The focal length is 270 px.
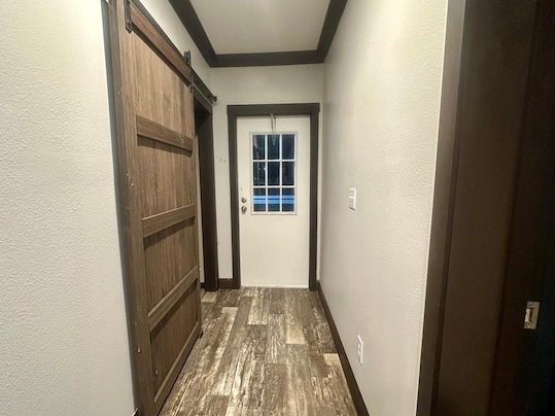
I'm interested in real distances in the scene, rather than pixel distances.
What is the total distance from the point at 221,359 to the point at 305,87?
259 cm

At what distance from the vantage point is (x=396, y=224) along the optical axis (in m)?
1.02

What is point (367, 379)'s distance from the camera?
1.31 meters

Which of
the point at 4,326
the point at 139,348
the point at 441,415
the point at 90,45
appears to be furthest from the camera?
the point at 139,348

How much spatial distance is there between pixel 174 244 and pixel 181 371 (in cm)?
85

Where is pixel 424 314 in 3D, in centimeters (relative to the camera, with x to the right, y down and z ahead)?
(42, 31, 79)

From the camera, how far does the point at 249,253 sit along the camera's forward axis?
10.1ft

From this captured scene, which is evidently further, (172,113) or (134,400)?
(172,113)

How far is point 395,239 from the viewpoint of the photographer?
1.03 metres

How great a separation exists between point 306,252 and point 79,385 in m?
2.37

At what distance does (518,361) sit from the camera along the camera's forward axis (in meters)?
0.67

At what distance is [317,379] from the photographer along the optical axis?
1674 millimetres

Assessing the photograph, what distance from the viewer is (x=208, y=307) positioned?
2631mm

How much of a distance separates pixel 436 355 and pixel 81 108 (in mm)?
1355

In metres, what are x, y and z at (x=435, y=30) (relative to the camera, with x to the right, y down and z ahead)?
(0.44, -0.50, 0.79)

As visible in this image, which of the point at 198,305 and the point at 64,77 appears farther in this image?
the point at 198,305

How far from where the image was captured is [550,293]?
1334mm

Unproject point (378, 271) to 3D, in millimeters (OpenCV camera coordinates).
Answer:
(438, 279, 1189)

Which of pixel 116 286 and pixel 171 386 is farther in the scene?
pixel 171 386

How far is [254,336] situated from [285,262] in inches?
41.6

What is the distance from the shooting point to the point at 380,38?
121cm

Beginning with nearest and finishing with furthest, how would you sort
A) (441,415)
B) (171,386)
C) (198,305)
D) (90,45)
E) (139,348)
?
(441,415) → (90,45) → (139,348) → (171,386) → (198,305)

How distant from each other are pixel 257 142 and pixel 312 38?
1072 mm
